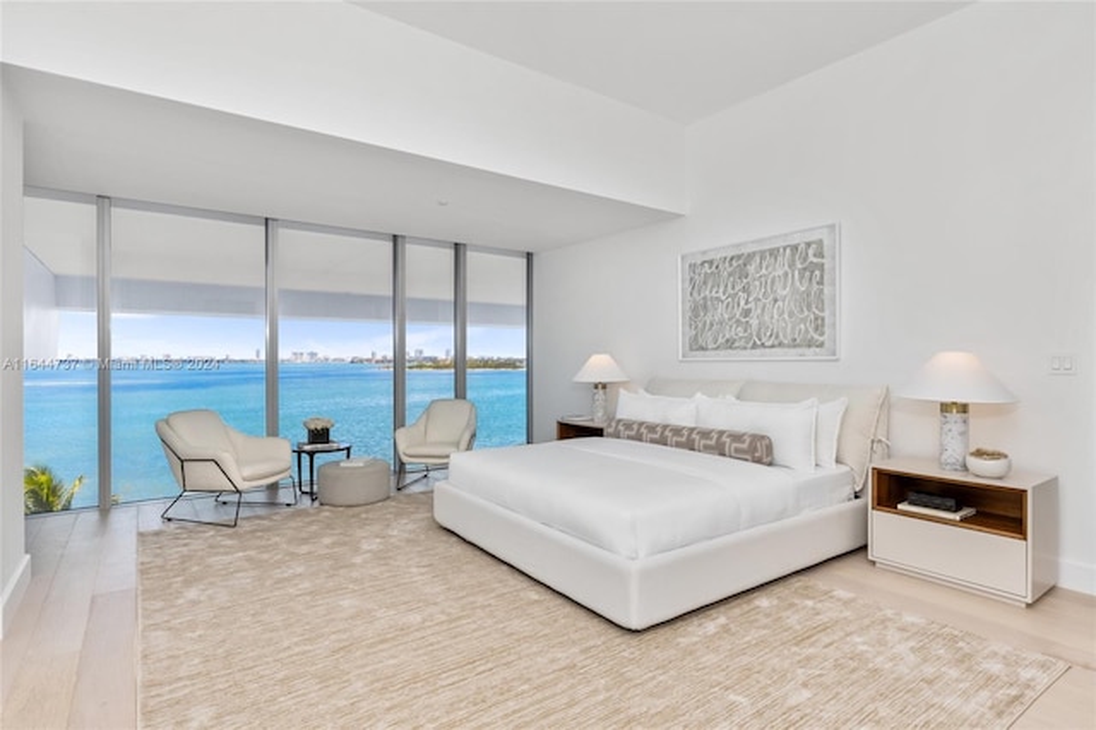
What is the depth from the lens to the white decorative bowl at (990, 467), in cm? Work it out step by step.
Edge pixels: (966, 465), (1010, 467)
Physical size across the view ≈ 22.4 cm
Apparent size = √((1010 − 966)² + (467 − 465)²) = 44 px
Focal length ≈ 590 px
Distance = focal length × physical size / apparent size = 590 × 22.4 / 44 = 300.4 cm
